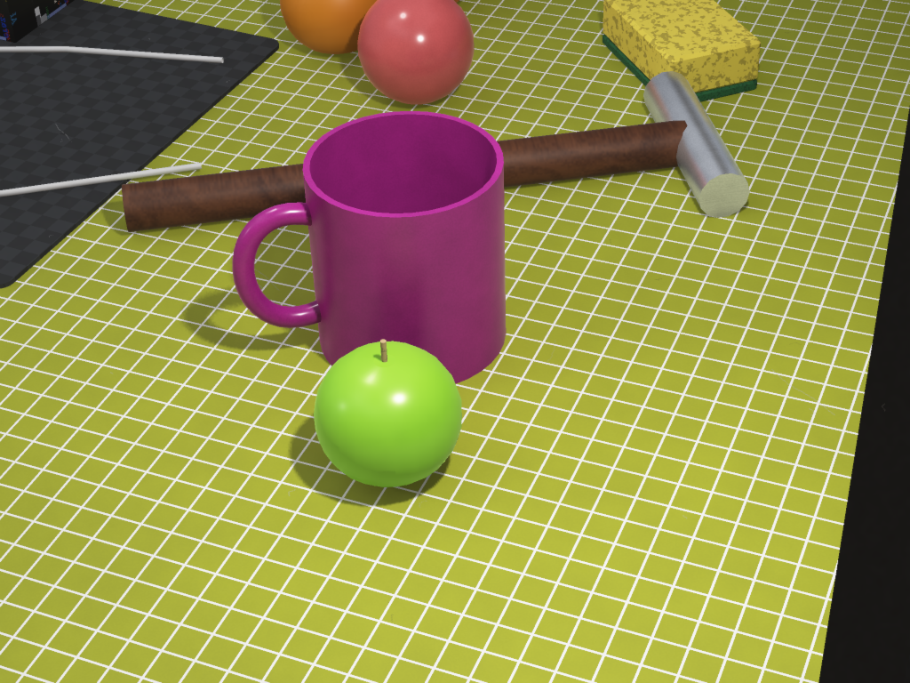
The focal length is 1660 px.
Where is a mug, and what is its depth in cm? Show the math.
Location: (396, 257)
Endpoints: (235, 247), (504, 247)
Size in pixels = 504 − 235 = 269 px
Real size ≈ 12.0 cm
Distance from the camera = focal length × real size / size in pixels = 1660 × 12.0 / 269 = 74.1 cm
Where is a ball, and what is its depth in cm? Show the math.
Location: (416, 48)
Endpoints: (358, 52), (473, 52)
Size in pixels = 473 − 358 = 115 px
Real size ≈ 6.5 cm
Distance from the camera = focal length × real size / size in pixels = 1660 × 6.5 / 115 = 93.8 cm
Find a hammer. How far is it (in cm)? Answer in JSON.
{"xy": [524, 164], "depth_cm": 87.5}
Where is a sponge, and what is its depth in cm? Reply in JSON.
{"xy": [683, 44], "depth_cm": 94.6}
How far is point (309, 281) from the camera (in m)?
0.83
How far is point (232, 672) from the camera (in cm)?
63.0
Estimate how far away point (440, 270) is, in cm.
72.0
